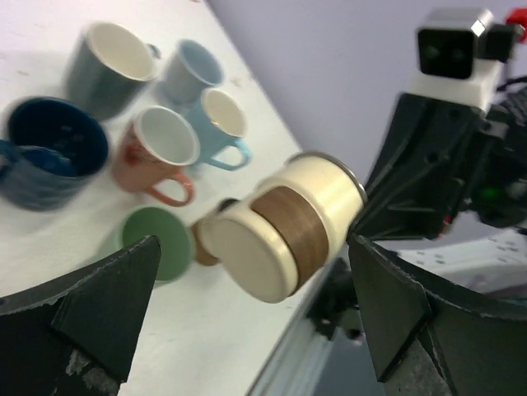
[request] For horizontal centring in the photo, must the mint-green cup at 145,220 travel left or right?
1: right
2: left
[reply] 1
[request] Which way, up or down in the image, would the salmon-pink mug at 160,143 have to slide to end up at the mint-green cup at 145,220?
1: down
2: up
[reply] 1
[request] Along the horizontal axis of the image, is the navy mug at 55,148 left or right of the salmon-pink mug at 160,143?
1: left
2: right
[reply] 1
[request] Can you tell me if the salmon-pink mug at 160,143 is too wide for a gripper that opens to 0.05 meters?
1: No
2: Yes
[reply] 2
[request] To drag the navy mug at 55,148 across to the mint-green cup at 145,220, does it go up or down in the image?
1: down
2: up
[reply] 1
